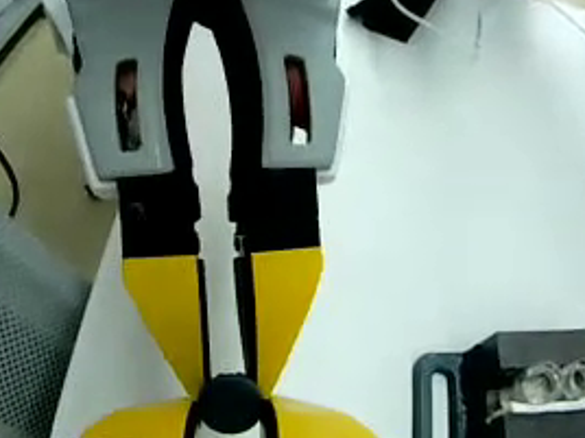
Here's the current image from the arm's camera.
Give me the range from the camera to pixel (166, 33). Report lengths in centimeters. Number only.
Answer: 12
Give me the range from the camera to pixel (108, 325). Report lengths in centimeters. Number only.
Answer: 24
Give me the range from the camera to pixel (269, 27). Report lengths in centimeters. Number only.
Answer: 13
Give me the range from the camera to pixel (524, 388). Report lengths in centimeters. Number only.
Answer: 19
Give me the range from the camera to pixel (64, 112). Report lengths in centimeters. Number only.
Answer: 131
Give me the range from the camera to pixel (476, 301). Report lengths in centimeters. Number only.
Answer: 26
